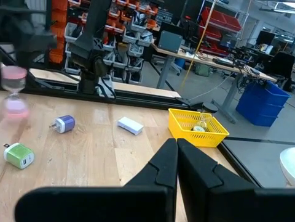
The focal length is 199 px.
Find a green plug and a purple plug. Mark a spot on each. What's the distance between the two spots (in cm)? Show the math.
Green plug: pixel (19, 156), depth ≈ 32.6 cm
Purple plug: pixel (64, 124), depth ≈ 43.5 cm
Gap in the image plane ≈ 5.3 cm
Depth gap = 43.5 - 32.6 = 10.9 cm
Total distance = √(gap in the image plane² + depth gap²) = √(5.3² + 10.9²) = 12.1 cm
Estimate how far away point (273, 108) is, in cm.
292.7
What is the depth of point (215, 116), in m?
2.899
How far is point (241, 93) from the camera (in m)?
3.561
